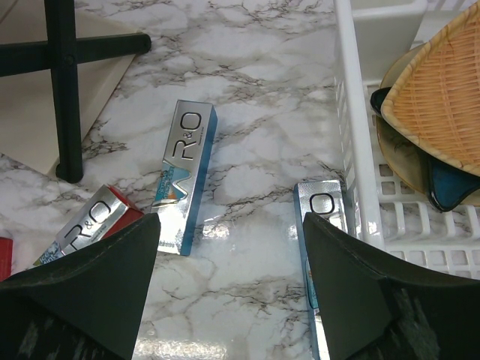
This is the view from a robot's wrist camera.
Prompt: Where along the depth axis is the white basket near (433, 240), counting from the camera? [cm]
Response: 32.1

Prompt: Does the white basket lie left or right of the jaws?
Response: right

